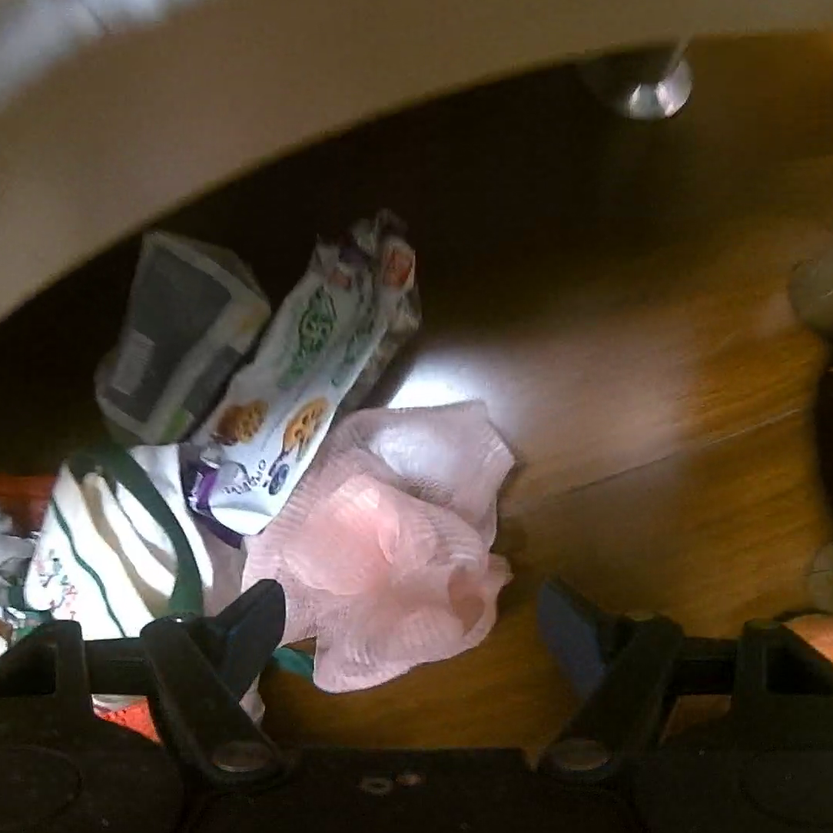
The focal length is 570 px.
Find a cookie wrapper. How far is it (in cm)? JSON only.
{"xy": [310, 380], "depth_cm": 29.3}
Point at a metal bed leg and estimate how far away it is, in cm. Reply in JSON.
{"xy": [656, 88], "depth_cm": 28.8}
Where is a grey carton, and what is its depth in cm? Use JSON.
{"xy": [180, 342], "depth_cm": 29.3}
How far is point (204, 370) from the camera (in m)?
0.306
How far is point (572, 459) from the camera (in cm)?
32.3
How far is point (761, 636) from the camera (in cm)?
7.9
